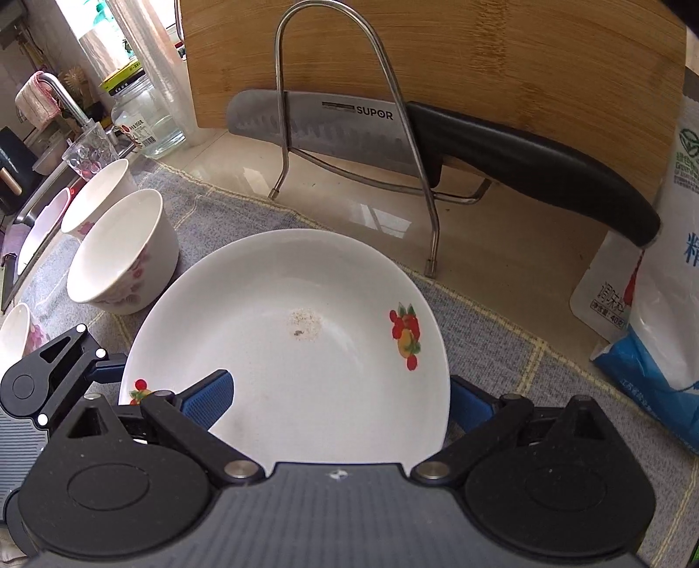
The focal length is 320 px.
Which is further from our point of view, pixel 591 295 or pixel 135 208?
pixel 135 208

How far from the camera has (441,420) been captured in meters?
0.112

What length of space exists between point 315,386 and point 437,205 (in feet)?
0.474

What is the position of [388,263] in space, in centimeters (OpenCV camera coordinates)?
(2.5, -1.7, 15.8)

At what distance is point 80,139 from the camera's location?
0.360 metres

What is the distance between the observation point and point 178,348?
187mm

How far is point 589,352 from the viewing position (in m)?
0.137

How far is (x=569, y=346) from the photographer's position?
14.3 cm

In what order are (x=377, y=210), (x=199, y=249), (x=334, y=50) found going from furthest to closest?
(x=199, y=249) > (x=377, y=210) > (x=334, y=50)

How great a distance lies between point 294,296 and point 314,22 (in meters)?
0.166

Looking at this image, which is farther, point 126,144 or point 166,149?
point 126,144

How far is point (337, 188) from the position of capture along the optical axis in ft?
0.800

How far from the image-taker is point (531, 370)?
143mm

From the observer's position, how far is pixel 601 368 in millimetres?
128

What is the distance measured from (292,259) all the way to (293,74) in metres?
0.120

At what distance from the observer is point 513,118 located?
0.120 m

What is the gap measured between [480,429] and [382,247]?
0.490 feet

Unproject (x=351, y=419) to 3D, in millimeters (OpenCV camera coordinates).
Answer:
(8, 58, 150)

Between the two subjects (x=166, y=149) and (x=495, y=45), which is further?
(x=166, y=149)

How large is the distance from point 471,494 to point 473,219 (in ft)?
0.626

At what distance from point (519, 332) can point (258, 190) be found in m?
0.230

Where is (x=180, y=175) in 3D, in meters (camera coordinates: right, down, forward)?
(-0.178, -0.140, 0.327)

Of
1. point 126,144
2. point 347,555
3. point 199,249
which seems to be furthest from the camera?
point 126,144
